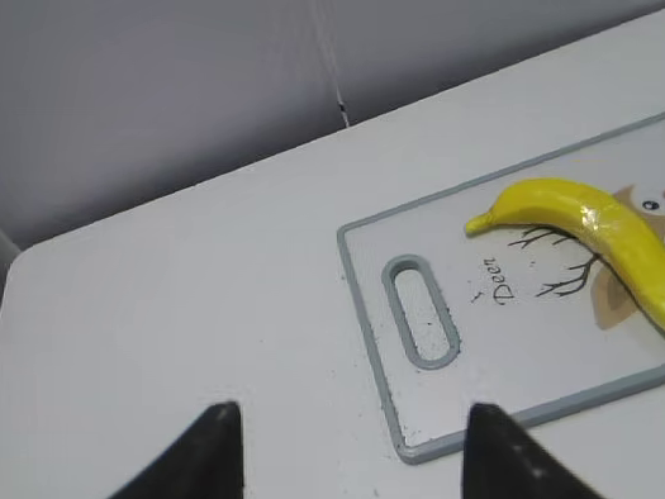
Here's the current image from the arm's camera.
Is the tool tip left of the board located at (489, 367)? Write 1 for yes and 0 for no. 1
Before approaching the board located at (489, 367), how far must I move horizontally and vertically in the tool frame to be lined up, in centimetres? Right: 10 centimetres, down: 13 centimetres.
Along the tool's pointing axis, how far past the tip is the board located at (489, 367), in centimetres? Approximately 28 centimetres.
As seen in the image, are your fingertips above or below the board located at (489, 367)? Below.
